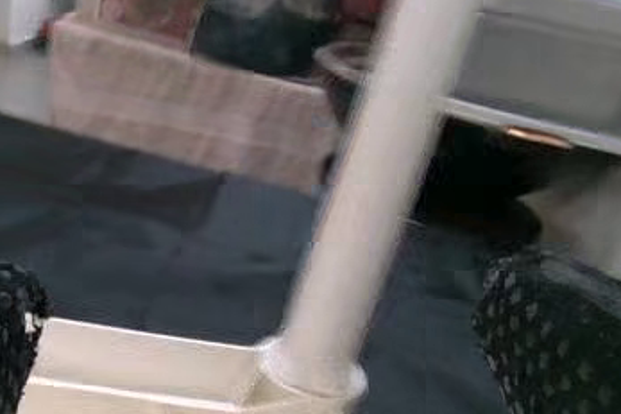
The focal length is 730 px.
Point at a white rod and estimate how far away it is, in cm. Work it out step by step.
Location: (425, 36)
Edges: (362, 98), (437, 123)
Size in pixels = √((437 - 362)² + (123 - 98)²) = 79 px
Physical size ≈ 3.1 cm
Depth = focal length × physical size / size in pixels = 730 × 3.1 / 79 = 28.6 cm
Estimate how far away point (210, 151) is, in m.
1.15
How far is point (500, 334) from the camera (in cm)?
9.7
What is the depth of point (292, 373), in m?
0.33
